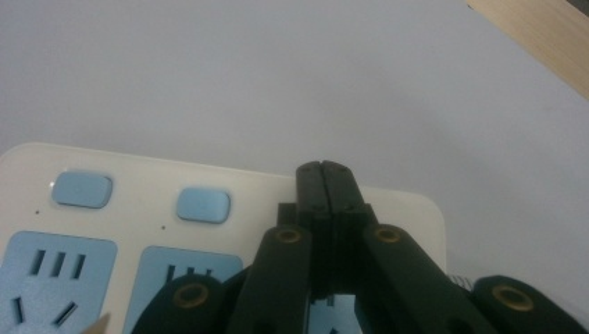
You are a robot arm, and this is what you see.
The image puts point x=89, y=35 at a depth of 0.157 m.
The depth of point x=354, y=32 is 0.177 m.
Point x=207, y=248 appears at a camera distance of 0.105 m.
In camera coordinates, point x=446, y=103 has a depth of 0.171 m.
